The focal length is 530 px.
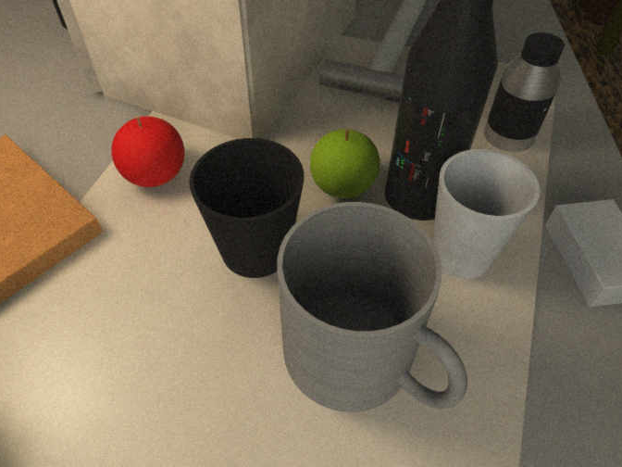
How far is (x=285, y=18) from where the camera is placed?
484mm

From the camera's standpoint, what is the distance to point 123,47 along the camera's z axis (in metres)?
0.499

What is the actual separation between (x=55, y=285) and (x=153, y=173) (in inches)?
4.78

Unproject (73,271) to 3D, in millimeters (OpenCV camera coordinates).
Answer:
(-195, 31, 425)

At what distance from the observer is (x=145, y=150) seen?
440 millimetres

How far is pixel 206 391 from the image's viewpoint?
0.365 metres

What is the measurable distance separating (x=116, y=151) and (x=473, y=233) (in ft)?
0.971

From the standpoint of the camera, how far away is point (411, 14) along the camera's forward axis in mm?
622

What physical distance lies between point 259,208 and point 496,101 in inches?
9.41

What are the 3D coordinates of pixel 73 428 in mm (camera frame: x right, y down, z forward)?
(-159, 130, 348)

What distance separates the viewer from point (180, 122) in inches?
21.26

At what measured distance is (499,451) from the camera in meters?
0.345

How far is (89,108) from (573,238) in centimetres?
48.0

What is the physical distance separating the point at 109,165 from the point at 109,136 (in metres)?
0.046

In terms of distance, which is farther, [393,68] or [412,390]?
[393,68]

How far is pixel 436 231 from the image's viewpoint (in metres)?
0.407

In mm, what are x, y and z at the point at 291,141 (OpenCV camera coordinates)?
(-20, -91, 523)

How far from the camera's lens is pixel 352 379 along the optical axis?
0.316m

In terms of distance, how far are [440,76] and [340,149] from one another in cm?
10.9
